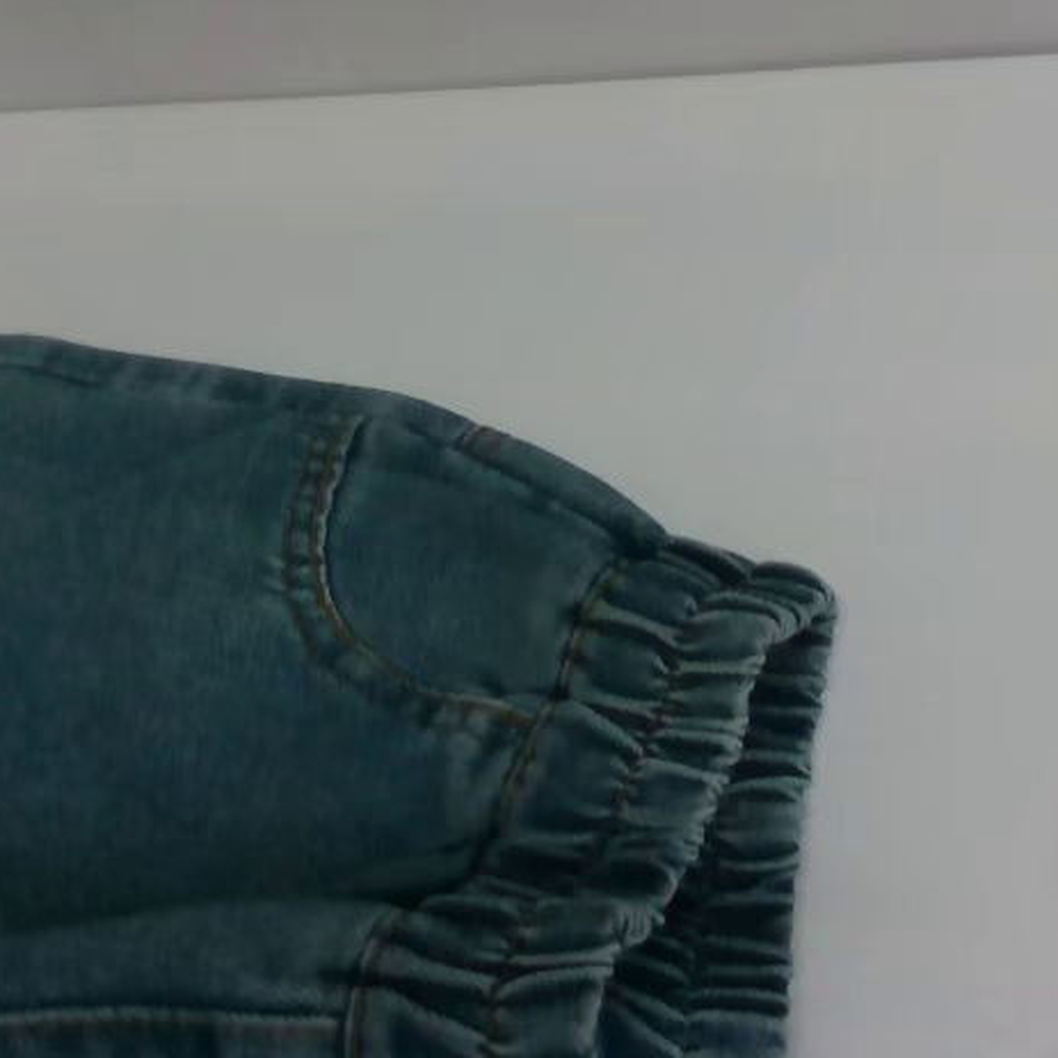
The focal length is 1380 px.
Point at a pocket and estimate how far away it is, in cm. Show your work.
Pixel: (442, 576)
Endpoints: (374, 693), (480, 463)
Span in pixels = √((480 − 374)² + (693 − 463)²) = 253 px
Physical span ≈ 6.3 cm
Depth = focal length × physical span / span in pixels = 1380 × 6.3 / 253 = 34.4 cm
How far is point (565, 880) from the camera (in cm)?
27.1
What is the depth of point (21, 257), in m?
0.43
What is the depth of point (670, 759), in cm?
28.2
